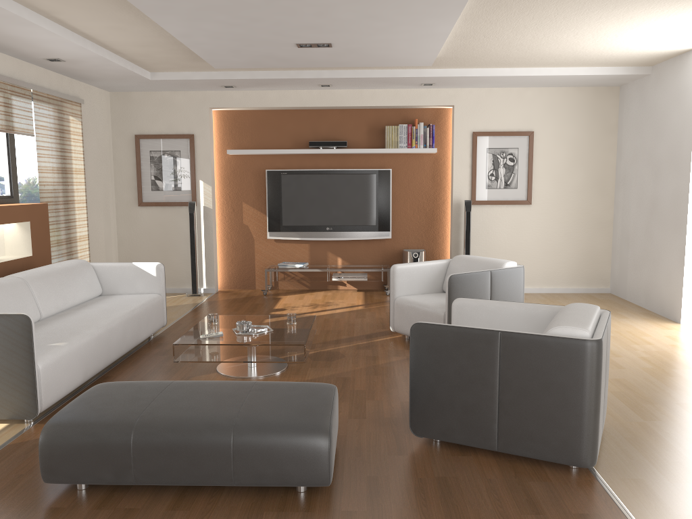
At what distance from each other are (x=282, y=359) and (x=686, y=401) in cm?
260

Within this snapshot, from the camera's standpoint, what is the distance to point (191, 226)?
7.32 metres

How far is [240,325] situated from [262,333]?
0.17 meters

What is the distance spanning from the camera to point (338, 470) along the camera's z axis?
287cm

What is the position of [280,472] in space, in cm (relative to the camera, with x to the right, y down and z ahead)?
(-28, 91, 257)

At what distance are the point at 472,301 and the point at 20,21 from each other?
12.0 feet

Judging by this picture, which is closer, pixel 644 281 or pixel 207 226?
pixel 644 281

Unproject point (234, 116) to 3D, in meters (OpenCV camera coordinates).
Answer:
(-1.42, -1.82, 7.62)

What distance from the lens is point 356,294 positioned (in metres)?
7.45

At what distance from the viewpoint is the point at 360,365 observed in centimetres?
453

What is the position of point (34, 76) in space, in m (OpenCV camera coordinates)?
(-2.97, -1.75, 5.71)

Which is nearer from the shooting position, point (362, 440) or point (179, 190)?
point (362, 440)

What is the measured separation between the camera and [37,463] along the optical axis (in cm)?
297

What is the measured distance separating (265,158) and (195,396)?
5175mm

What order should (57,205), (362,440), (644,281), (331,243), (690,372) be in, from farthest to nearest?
(331,243)
(644,281)
(57,205)
(690,372)
(362,440)

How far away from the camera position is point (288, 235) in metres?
7.70

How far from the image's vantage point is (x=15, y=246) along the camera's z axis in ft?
18.0

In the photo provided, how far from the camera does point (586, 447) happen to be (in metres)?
2.76

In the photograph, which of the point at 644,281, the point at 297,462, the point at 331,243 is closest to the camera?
the point at 297,462

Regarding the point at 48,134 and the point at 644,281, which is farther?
the point at 644,281

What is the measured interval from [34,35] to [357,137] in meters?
3.93

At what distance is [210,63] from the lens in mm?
5711

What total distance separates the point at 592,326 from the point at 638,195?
4.52 meters
